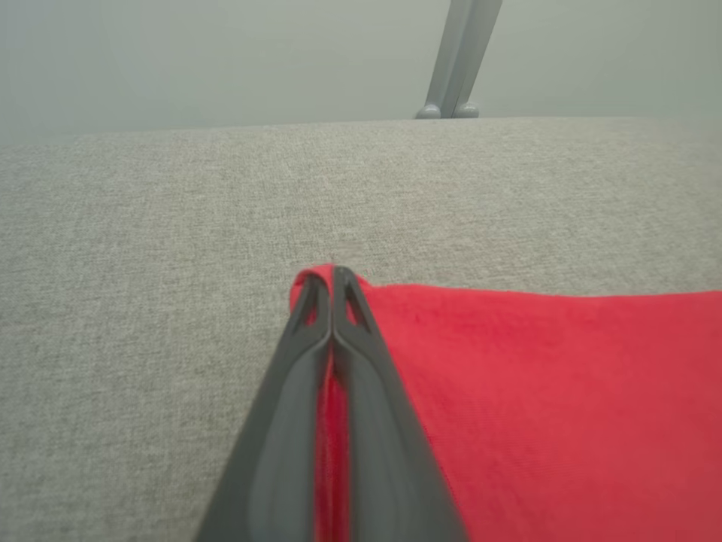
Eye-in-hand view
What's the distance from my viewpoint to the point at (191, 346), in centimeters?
approx. 11.8 cm
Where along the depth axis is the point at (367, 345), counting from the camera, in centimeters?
approx. 7.8 cm
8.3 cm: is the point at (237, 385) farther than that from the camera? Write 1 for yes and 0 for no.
1
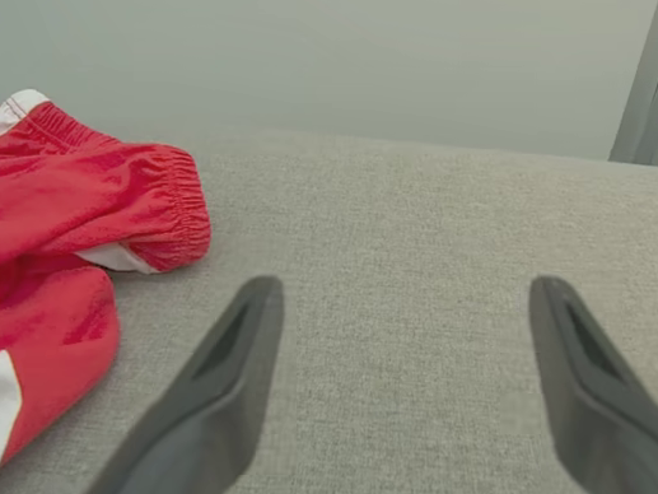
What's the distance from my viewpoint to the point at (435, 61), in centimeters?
approx. 71.7 cm
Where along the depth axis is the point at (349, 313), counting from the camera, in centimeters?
approx. 27.8 cm
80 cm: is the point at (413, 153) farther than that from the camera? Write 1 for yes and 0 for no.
0
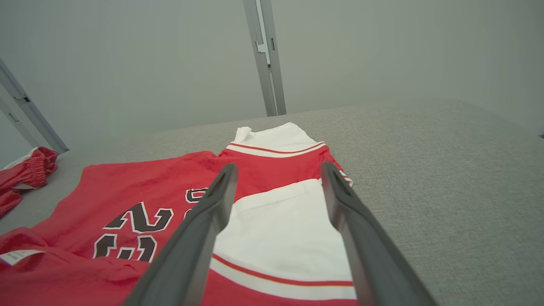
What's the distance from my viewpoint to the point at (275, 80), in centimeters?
approx. 73.1 cm
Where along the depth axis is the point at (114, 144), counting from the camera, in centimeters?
approx. 50.3 cm
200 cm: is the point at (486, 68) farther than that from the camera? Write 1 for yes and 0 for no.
0
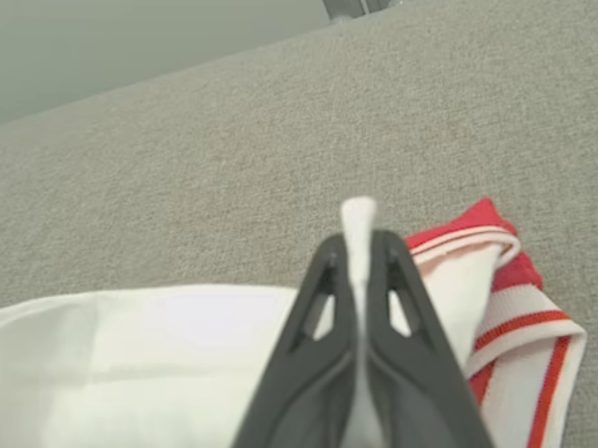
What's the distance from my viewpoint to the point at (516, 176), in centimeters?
approx. 23.5 cm
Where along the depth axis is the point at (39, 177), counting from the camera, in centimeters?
approx. 38.2 cm
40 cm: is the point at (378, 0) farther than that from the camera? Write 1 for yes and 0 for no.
1
